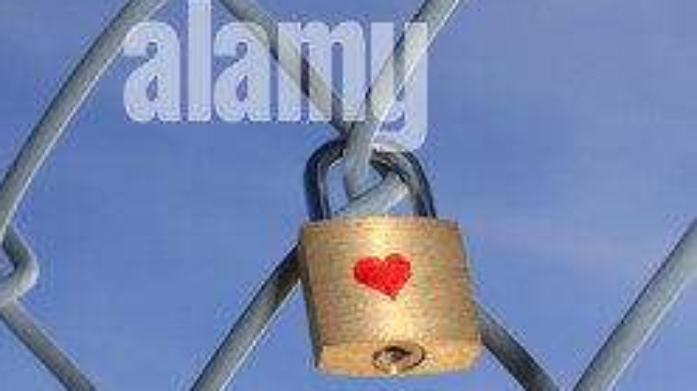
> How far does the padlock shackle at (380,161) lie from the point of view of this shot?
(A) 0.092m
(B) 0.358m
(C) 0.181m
(B)
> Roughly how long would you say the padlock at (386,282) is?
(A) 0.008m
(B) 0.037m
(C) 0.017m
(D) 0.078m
(B)
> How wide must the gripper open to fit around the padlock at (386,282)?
0.025m
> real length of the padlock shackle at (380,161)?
0.019m
